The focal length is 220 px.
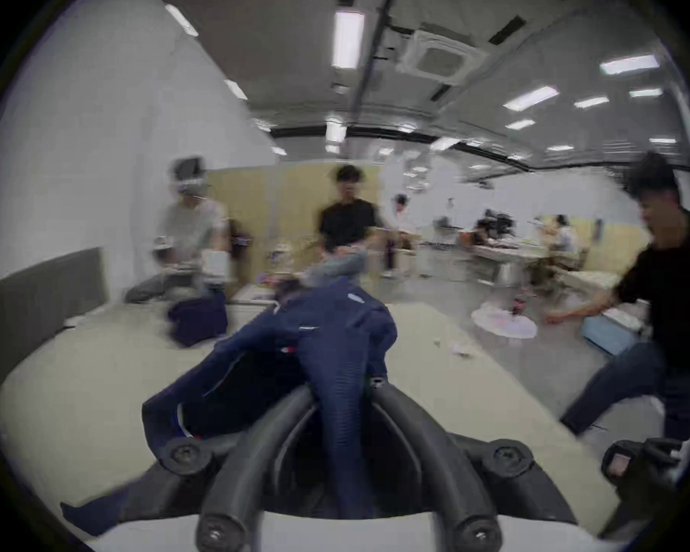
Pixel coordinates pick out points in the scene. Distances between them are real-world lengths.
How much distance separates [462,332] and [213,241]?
1450mm

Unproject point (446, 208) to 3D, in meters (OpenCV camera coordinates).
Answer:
(3.736, -2.475, 7.154)

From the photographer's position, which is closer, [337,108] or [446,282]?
[446,282]

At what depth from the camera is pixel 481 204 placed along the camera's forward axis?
721.8 cm

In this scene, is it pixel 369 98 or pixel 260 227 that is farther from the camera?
pixel 369 98

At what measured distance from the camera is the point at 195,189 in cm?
107.4

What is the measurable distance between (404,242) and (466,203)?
5.93 metres

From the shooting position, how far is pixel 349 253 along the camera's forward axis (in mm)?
1211

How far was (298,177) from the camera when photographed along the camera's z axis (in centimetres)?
178.5

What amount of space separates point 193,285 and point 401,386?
1.29 meters

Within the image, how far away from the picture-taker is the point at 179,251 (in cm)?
110.1

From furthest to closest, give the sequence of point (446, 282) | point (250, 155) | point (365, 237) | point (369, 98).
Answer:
point (369, 98) → point (250, 155) → point (446, 282) → point (365, 237)

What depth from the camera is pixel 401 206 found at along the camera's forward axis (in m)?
3.14

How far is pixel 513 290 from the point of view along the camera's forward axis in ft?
8.63

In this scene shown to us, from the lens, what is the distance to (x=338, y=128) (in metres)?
5.07

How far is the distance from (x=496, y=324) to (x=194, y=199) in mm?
1803

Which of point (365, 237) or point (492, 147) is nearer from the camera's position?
point (365, 237)

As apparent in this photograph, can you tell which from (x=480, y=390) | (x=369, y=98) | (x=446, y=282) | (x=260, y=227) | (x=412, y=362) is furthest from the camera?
(x=369, y=98)

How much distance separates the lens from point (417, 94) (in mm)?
5151

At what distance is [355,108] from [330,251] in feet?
15.51

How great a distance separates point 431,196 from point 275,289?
7.40m

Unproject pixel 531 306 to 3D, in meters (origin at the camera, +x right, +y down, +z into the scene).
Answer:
(2.308, 0.384, 2.017)

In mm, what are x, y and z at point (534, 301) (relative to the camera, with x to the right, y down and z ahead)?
(2546, 339, 2172)
